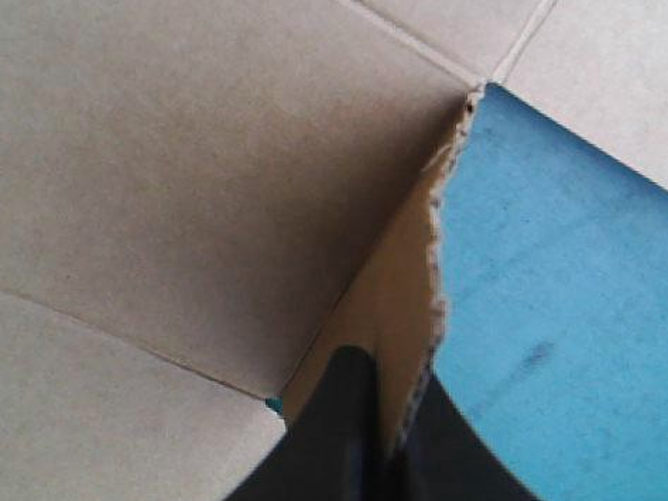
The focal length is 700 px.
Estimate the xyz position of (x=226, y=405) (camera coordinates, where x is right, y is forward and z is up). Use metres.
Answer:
(-0.029, 0.197, -0.043)

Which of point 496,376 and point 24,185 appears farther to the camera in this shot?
point 496,376

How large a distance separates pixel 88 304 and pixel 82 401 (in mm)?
28

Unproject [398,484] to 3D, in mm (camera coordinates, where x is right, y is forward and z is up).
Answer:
(8, 85, -28)

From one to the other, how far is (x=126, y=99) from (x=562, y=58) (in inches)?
4.43

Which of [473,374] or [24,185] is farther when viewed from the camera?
[473,374]

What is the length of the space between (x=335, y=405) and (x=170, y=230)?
93mm

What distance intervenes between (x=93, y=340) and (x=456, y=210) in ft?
0.330

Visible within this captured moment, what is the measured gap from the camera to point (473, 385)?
211 millimetres

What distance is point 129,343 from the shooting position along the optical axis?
0.185 m

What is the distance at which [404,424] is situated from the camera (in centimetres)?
9.2

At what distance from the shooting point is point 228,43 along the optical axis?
0.163 meters

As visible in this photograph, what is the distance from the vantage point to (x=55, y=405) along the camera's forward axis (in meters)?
0.188

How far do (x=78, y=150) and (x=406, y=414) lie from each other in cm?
10.9

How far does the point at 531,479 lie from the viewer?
0.226 metres

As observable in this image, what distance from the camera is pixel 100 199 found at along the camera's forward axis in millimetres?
171

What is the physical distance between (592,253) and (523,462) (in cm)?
7.1

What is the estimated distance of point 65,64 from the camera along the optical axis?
0.159m

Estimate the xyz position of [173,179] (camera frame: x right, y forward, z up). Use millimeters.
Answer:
(-39, 172, 17)

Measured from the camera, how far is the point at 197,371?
0.192 meters
